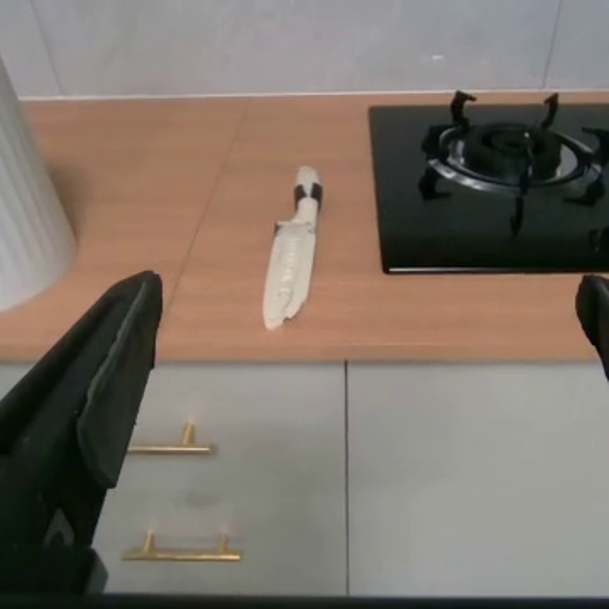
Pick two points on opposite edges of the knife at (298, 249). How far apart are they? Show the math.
True size ≈ 4.2 cm
Opposite edges: (272, 245), (314, 252)
Size in the image = √((314 - 272)² + (252 - 245)²) = 43 px
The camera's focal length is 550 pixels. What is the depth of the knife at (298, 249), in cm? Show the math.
Distance from the camera = focal length × true size / size in the image = 550 × 4.2 / 43 = 53.7 cm
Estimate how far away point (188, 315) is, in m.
0.483
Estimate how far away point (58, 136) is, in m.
0.775
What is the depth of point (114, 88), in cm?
94.3
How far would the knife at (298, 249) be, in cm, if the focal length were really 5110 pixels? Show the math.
Distance from the camera = focal length × true size / size in the image = 5110 × 4.2 / 43 = 499.1 cm
